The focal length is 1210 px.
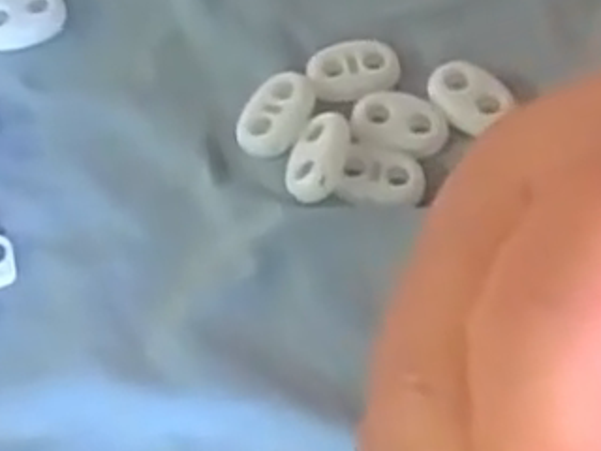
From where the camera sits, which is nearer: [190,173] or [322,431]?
[322,431]

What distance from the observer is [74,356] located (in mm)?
263

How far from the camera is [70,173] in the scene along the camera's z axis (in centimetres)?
28.5

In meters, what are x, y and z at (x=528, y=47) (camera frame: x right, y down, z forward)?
(0.056, -0.044, 0.295)

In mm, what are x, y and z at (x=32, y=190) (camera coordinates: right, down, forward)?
(-62, -8, 284)

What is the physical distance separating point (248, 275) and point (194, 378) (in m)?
0.026

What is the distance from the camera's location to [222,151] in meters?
0.282

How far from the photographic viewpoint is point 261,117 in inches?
11.07

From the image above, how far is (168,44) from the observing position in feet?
0.982

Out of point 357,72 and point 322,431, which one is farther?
point 357,72

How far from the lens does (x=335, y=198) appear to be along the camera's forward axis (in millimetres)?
272

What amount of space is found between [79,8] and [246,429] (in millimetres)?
119

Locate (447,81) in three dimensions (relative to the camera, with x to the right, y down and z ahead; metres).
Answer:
(0.035, -0.034, 0.284)

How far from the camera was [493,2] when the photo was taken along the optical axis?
30.2 cm

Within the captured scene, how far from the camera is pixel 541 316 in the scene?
0.138m

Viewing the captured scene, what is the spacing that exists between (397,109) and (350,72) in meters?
0.015

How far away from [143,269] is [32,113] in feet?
0.170

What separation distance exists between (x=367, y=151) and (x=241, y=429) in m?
0.070

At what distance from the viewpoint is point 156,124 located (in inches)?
11.39

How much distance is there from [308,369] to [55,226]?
0.069 m
